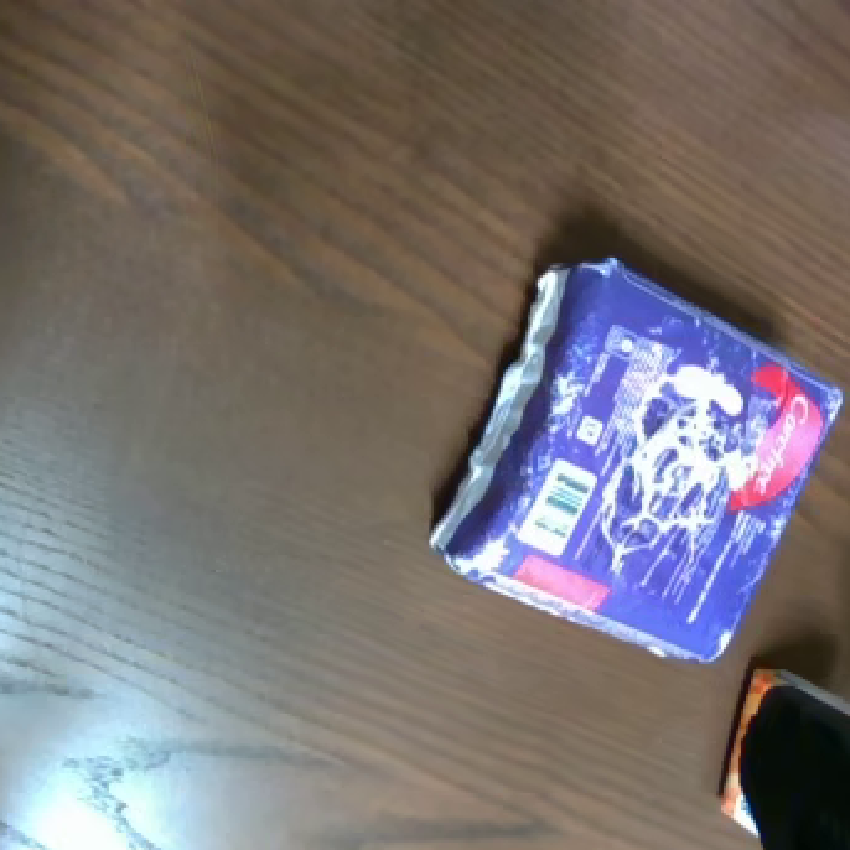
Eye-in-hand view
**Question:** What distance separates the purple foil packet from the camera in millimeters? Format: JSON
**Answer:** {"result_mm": 302}

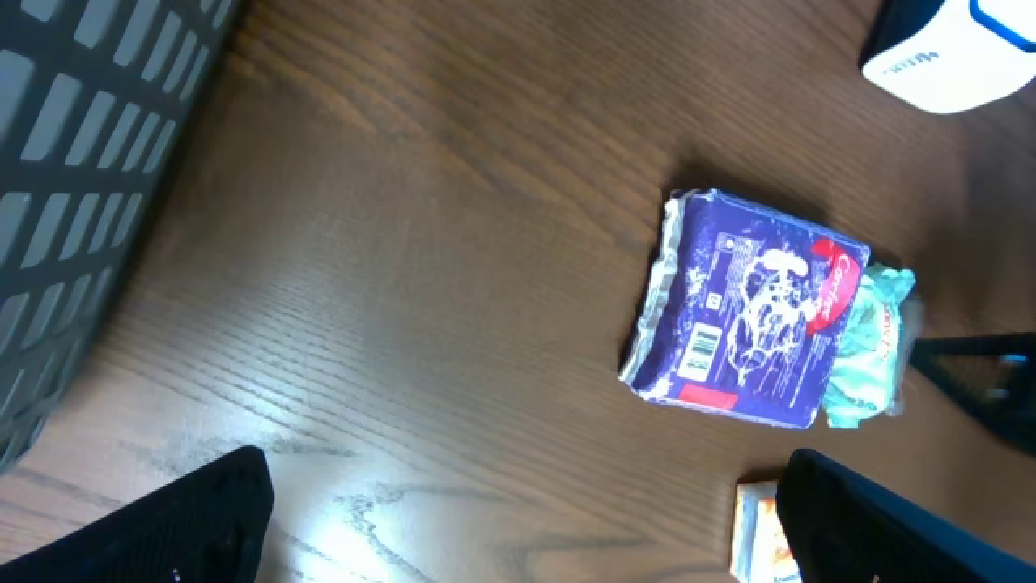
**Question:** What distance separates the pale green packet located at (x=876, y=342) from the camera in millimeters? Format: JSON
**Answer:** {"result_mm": 350}

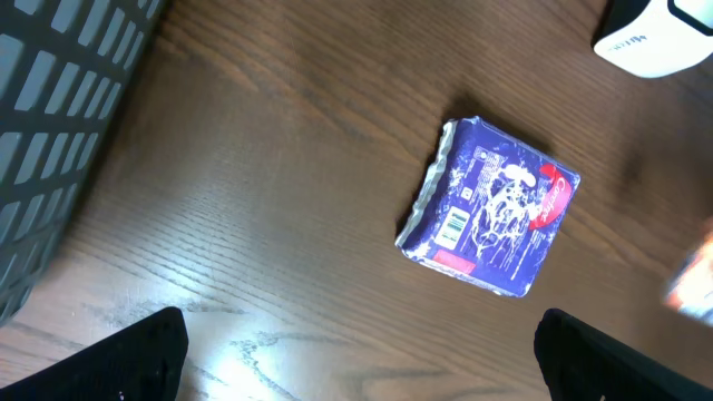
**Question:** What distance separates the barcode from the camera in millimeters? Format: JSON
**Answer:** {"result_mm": 296}

